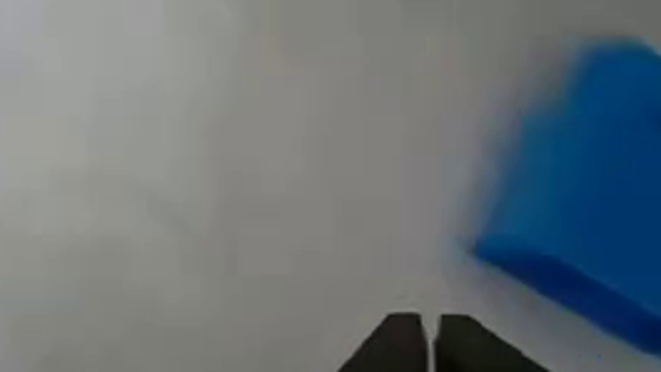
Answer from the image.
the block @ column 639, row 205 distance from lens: 17cm
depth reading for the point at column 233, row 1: 18cm
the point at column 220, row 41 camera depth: 18cm
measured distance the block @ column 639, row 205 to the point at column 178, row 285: 10cm
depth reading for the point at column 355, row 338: 18cm
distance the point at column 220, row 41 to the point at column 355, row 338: 7cm
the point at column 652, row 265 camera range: 17cm
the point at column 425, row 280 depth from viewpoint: 19cm
